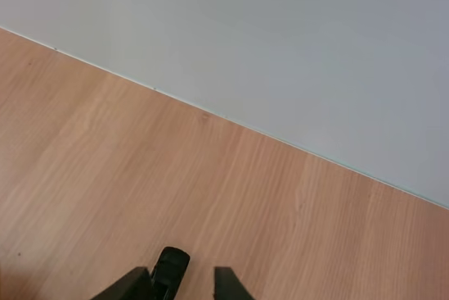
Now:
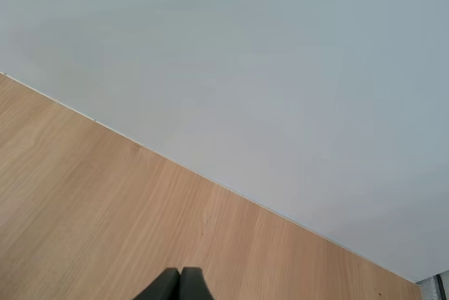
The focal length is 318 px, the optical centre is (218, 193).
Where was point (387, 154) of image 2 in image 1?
out of view
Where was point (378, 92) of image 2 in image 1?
out of view
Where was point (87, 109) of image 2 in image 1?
[144, 76]
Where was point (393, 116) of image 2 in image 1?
out of view
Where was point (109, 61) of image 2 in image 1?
[155, 8]
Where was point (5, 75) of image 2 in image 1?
[55, 49]
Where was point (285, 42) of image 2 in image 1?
out of view
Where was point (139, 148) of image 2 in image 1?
[209, 118]
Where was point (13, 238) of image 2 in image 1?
[71, 244]
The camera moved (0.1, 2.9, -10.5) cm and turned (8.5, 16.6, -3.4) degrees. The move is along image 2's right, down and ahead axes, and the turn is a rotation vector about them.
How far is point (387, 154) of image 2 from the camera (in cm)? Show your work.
Match in image 1: out of view, so can't triangulate
Estimated depth ~ 39.5 cm
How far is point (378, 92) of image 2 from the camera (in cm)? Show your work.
Match in image 1: out of view, so can't triangulate
Estimated depth ~ 34.2 cm
